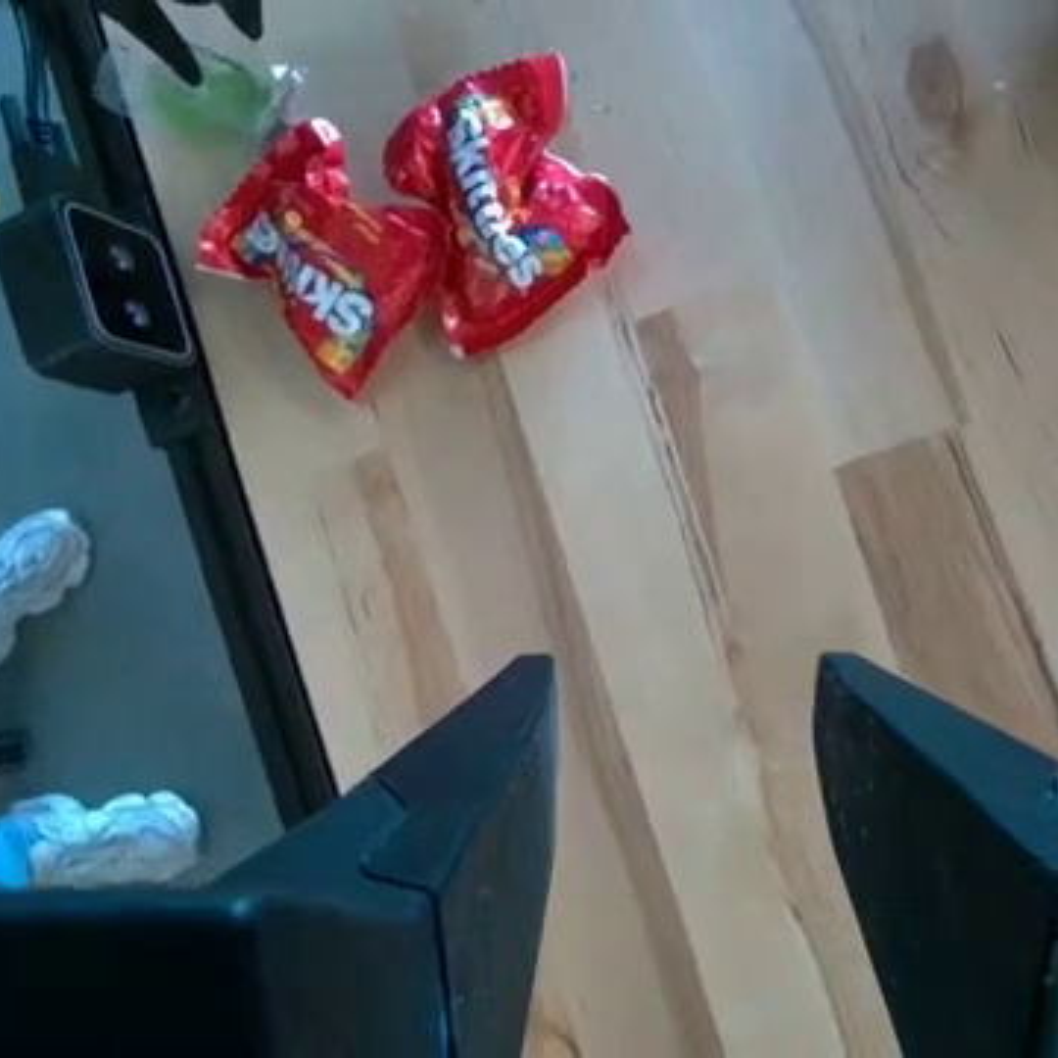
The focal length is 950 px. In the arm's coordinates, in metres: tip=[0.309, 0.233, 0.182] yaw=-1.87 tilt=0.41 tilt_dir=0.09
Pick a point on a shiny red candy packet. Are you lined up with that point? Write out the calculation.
Shiny red candy packet: at (536, 210)
Where the gripper would land: (743, 597)
Gap right in the image ≈ -0.061 m
Gap up in the image ≈ 0.117 m
Image right, in the arm's axes = (cos(yaw), sin(yaw)) = (cos(-1.87), sin(-1.87)) = (-0.295, -0.956)
Image up, in the arm's axes = (-sin(yaw), cos(yaw)) = (0.956, -0.295)
Move = gap right × image right + gap up × image up = -0.061 × (-0.295, -0.956) + 0.117 × (0.956, -0.295) = (0.130, 0.024) m
New position = tip + move = (0.309, 0.233) + (0.130, 0.024) = (0.439, 0.257) m
Length of the move = √(0.130² + 0.024²) = 0.132 m
Lined up (within 0.02 m)? 0.132 ≥ 0.02, so no
